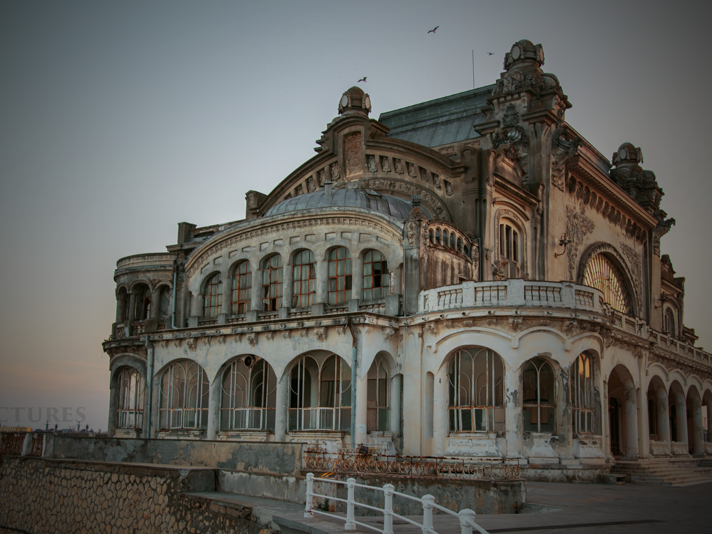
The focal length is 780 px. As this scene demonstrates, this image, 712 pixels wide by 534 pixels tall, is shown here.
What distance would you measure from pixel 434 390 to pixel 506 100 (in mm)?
18102

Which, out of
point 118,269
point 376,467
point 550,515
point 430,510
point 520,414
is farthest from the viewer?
point 118,269

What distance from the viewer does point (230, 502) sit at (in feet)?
57.6

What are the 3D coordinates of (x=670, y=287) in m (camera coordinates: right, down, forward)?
(22.58, 1.44, 57.20)

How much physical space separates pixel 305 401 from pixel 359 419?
4239mm

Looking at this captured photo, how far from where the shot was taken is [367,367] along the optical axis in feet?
90.5

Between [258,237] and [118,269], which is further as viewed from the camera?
[118,269]

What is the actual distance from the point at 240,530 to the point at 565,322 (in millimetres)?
14170

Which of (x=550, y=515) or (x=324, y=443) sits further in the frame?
(x=324, y=443)

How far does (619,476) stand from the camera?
1080 inches

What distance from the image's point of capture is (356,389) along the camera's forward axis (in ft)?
89.5

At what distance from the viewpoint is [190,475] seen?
1964cm

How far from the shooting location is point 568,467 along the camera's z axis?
25829mm

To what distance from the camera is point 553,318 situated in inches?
1044

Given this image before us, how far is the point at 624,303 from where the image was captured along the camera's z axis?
156ft

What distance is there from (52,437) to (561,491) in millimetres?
16085

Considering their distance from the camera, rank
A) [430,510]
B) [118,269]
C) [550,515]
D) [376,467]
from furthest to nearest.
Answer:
[118,269], [376,467], [550,515], [430,510]

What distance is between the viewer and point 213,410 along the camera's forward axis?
31.3 m

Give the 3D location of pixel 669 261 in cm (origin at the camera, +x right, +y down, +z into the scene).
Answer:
(2311, -38, 5862)

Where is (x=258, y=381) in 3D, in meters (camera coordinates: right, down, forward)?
(-3.95, 4.65, 31.57)

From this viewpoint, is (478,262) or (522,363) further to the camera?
(478,262)

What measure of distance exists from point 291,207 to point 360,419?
35.8 ft

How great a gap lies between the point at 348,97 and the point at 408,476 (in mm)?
23664
